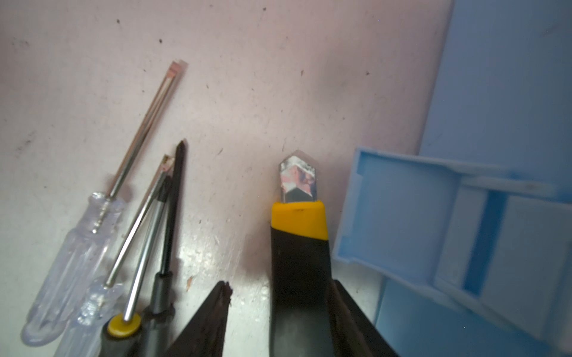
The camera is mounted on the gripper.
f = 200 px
- fingertip plane to the utility knife: 0.015 meters
- finger alignment to the utility knife: 0.014 meters right; 0.012 meters up
